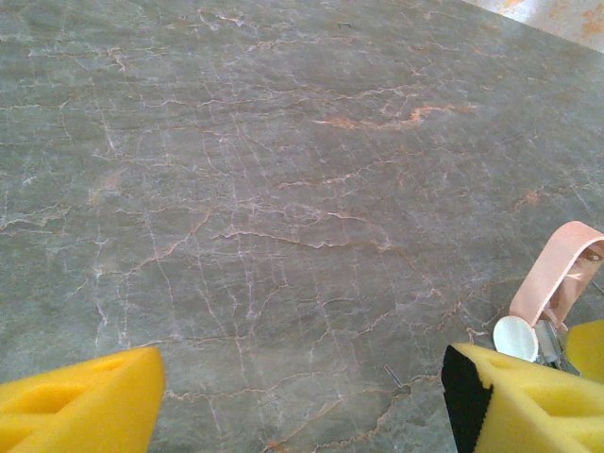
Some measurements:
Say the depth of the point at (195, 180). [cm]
20.3

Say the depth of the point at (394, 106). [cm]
30.5

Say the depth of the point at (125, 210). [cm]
18.1

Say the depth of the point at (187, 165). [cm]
20.7

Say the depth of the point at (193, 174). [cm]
20.6

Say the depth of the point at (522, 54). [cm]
45.8

